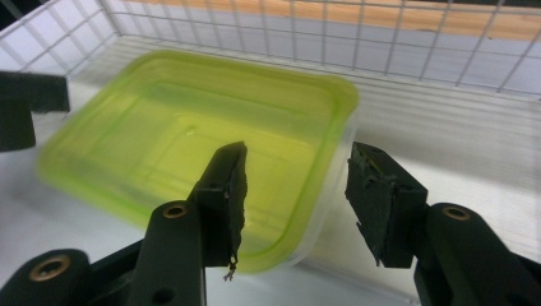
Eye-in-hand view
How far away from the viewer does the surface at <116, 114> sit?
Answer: Approximately 235 millimeters.
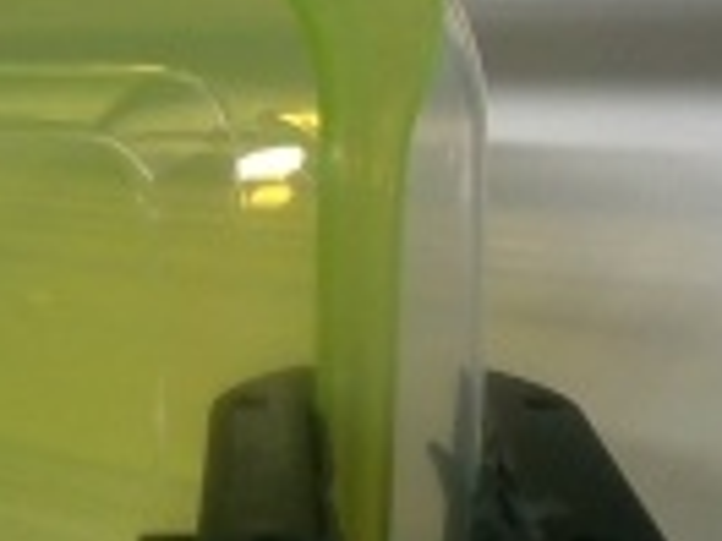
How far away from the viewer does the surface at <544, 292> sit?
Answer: Approximately 180 millimeters.
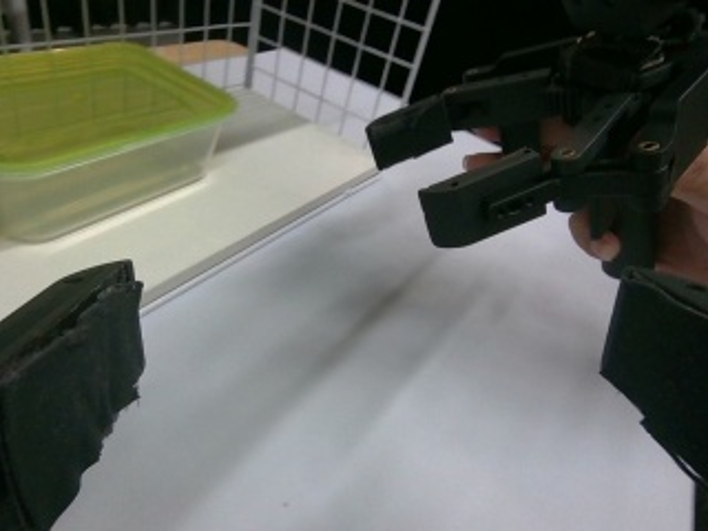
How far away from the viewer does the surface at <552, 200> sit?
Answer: Approximately 164 millimeters.
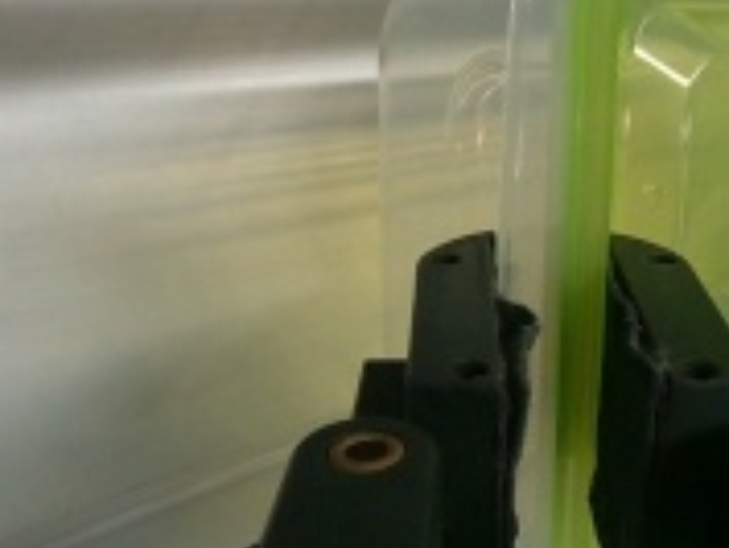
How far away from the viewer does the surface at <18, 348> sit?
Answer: Approximately 141 millimeters.
